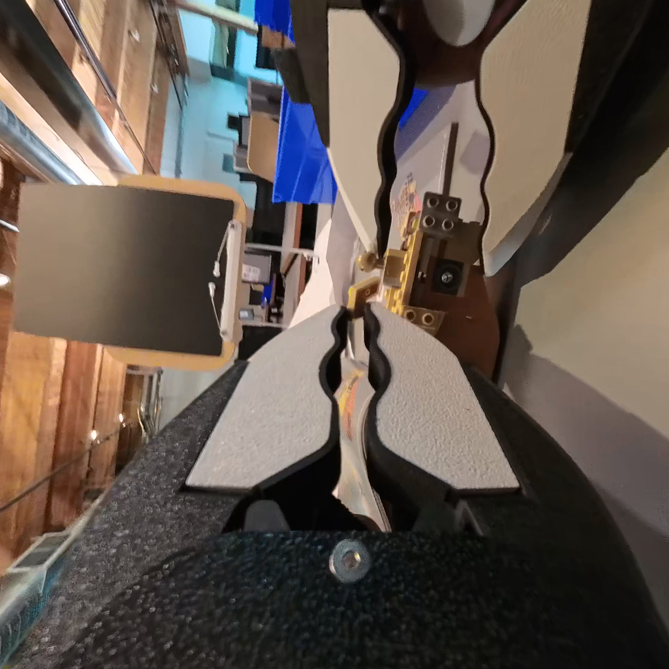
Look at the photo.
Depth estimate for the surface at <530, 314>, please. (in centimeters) The surface at <530, 314> sits about 14.1 centimeters away.
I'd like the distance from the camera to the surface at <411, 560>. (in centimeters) Roughly 4.8 centimeters.
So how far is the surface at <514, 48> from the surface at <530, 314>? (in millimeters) My estimate is 95 millimeters.
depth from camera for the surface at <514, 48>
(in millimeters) I'd estimate 93 millimeters.
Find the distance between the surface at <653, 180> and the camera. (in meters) It's 0.099 meters away.
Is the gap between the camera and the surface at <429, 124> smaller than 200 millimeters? No
